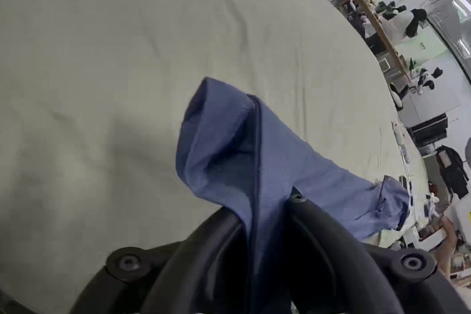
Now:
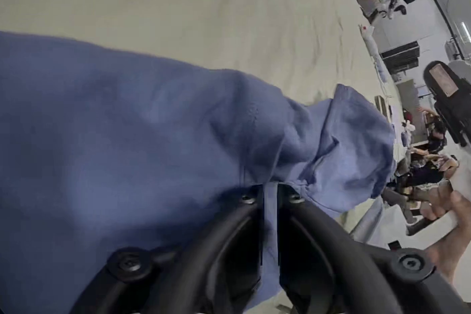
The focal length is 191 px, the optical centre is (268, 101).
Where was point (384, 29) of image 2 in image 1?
[414, 105]
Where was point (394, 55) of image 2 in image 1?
[424, 128]
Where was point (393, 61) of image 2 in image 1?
[422, 133]
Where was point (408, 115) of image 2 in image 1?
[433, 188]
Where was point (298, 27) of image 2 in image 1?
[358, 145]
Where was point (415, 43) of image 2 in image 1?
[444, 115]
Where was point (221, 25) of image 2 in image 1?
[338, 155]
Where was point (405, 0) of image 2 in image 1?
[433, 75]
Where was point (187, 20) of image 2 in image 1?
[331, 155]
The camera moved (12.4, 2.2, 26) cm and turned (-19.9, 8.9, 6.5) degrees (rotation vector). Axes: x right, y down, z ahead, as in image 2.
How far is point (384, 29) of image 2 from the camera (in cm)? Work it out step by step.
Same point in image 1: (414, 105)
Lens distortion: too large to triangulate
Estimated depth ≈ 385.9 cm
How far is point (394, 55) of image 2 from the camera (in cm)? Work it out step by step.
Same point in image 1: (424, 128)
Lens distortion: too large to triangulate
Estimated depth ≈ 506.3 cm
